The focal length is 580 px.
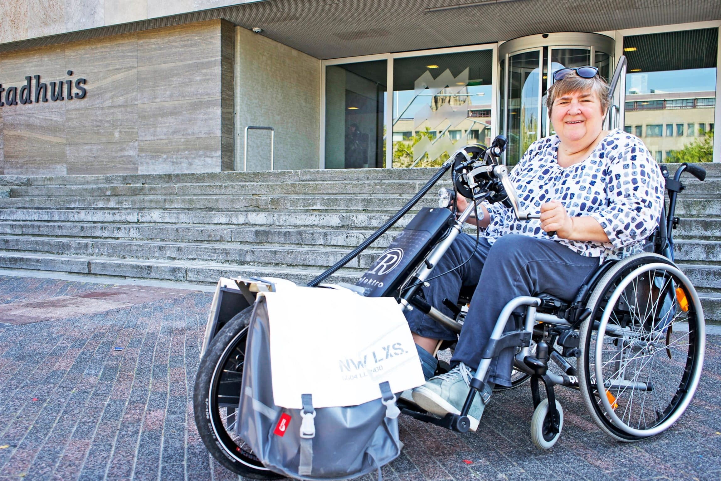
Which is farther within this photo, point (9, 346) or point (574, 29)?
point (574, 29)

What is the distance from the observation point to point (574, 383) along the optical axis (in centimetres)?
231

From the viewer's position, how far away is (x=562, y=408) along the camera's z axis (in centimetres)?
238

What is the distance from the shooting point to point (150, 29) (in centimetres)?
1233

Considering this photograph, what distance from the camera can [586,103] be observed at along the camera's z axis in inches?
96.9

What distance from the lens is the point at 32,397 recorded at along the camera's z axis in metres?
2.79

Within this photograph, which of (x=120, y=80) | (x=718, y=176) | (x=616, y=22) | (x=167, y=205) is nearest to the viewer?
(x=718, y=176)

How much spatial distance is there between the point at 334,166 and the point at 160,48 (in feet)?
15.5

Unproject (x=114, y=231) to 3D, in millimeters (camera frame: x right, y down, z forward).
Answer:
(-3253, -115, 7773)

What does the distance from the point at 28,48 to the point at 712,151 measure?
584 inches

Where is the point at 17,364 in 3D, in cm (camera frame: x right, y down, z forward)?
(-193, 70, 331)

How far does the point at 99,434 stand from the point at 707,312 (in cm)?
423

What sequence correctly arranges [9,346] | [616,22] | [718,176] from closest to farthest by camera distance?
1. [9,346]
2. [718,176]
3. [616,22]

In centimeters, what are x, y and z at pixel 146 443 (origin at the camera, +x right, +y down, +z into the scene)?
(-84, 80, 230)

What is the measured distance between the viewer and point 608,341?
258 cm

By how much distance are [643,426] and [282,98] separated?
11.9 metres

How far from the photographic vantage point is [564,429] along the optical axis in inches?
98.9

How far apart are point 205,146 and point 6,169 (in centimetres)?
591

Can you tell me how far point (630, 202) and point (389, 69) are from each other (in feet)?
39.7

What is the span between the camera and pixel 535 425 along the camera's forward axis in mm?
2185

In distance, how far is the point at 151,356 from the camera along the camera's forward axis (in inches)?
139

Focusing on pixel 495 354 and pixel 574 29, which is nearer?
pixel 495 354
